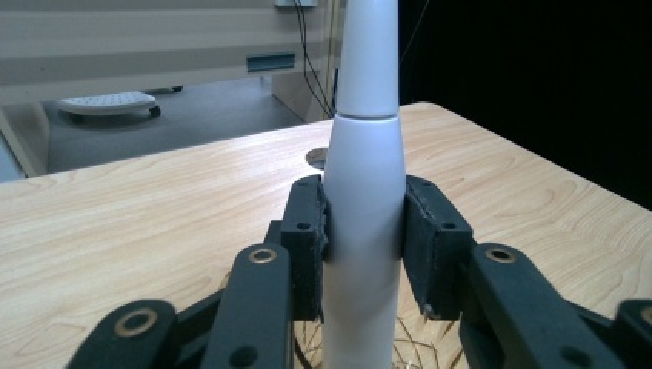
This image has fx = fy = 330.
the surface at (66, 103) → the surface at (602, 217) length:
73.8 inches
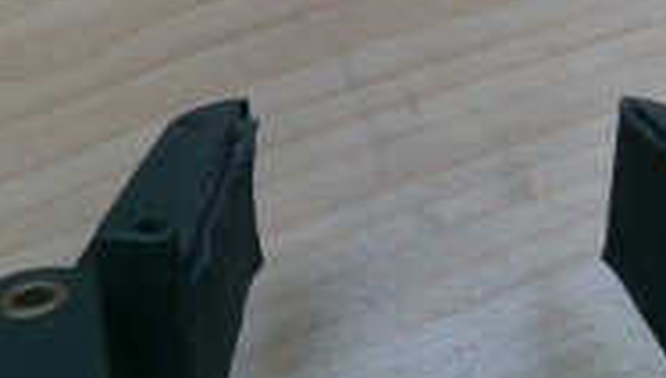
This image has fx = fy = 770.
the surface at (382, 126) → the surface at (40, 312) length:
3.3 inches
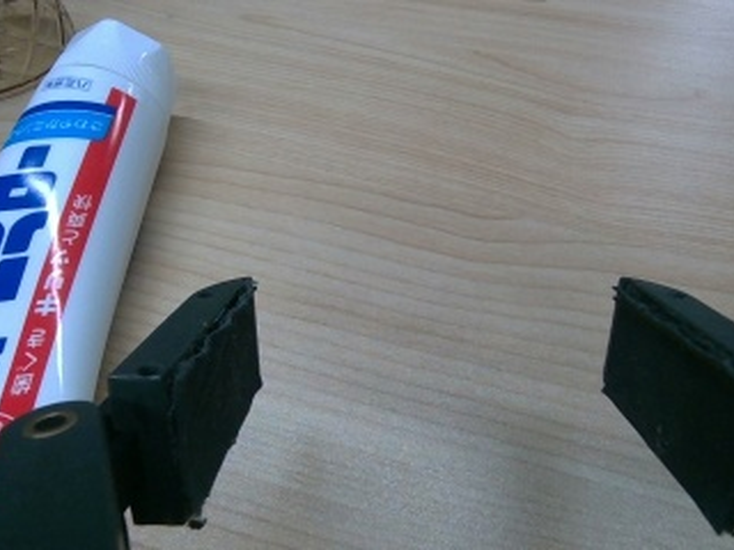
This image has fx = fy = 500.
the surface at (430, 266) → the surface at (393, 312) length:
0.8 inches
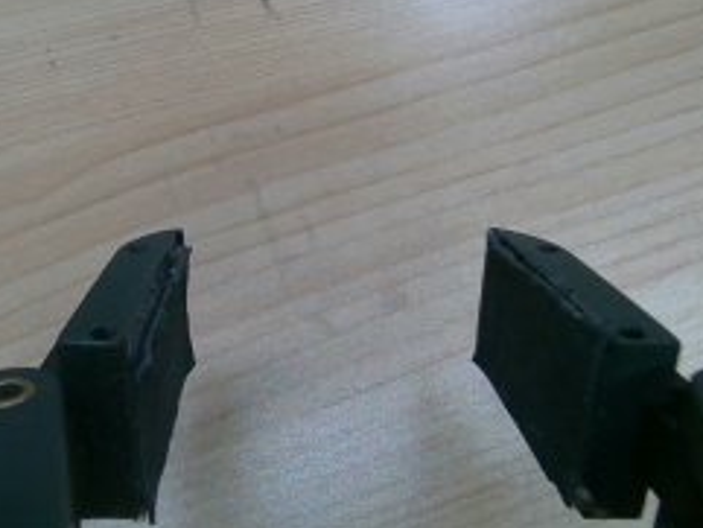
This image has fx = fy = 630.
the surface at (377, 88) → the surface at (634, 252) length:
2.8 inches
